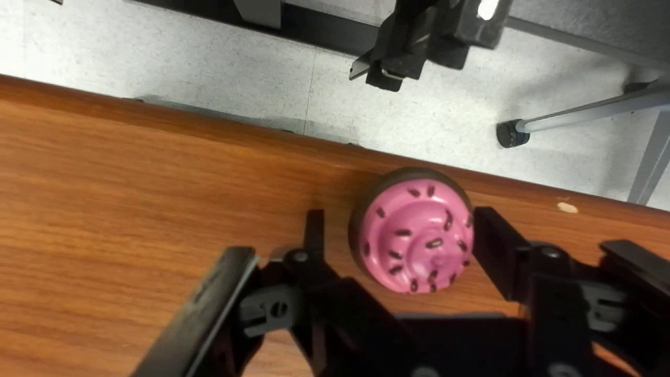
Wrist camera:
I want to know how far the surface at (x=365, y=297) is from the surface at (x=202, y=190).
roughly 0.098 m
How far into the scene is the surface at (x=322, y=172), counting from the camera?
That's 0.168 m.
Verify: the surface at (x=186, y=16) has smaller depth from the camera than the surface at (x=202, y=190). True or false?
false
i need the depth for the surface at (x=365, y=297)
The surface at (x=365, y=297) sits about 0.094 m away.
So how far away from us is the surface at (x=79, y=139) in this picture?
Around 0.154 m.
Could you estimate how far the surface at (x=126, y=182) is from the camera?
It's about 0.160 m away.
